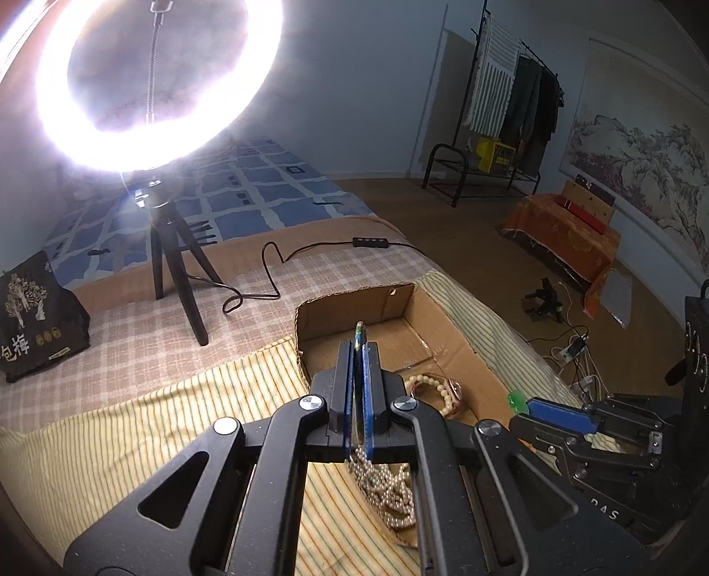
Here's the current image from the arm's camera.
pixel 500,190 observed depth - 2.351 meters
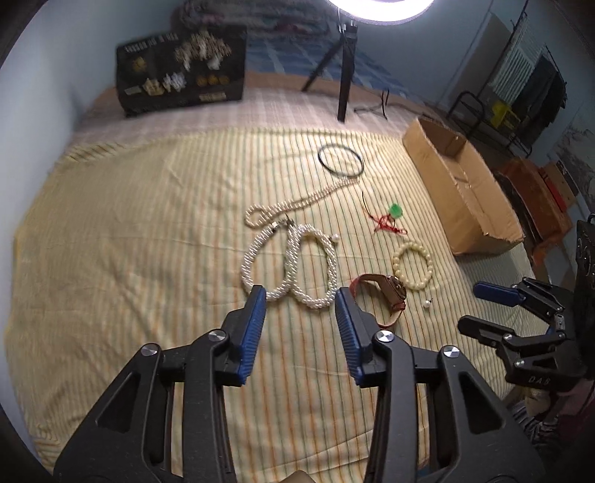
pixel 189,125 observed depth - 0.299 meters
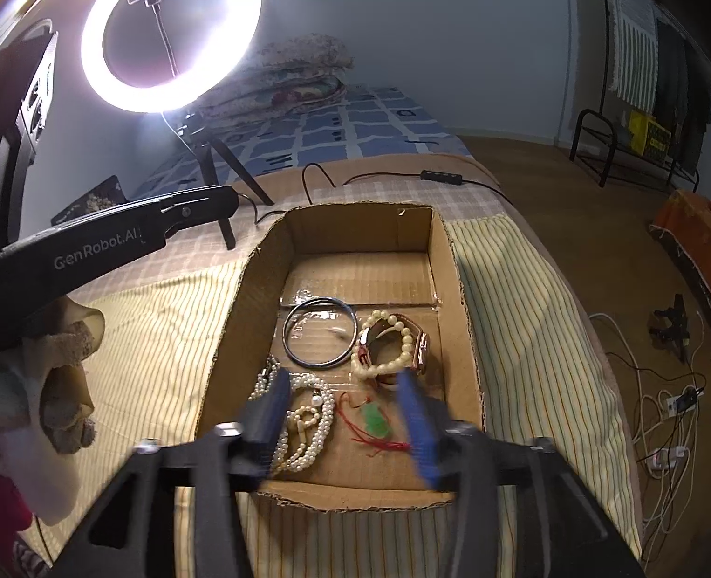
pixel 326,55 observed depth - 0.750 meters
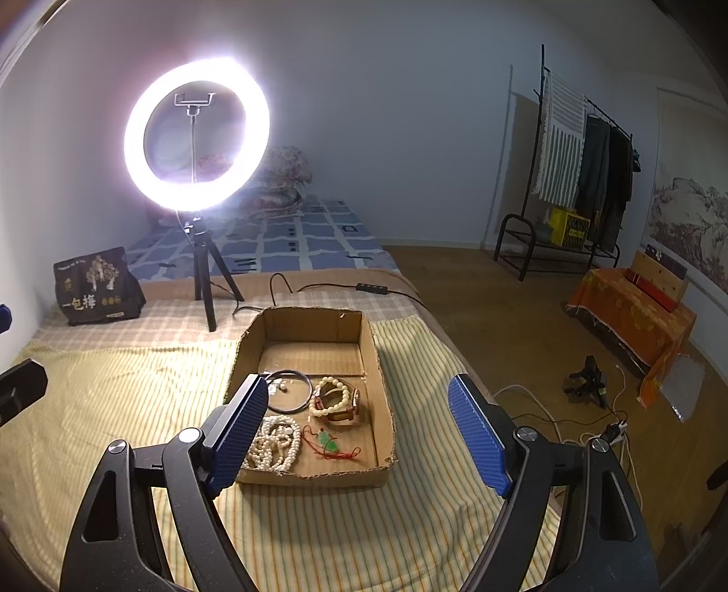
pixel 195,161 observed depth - 0.363 meters
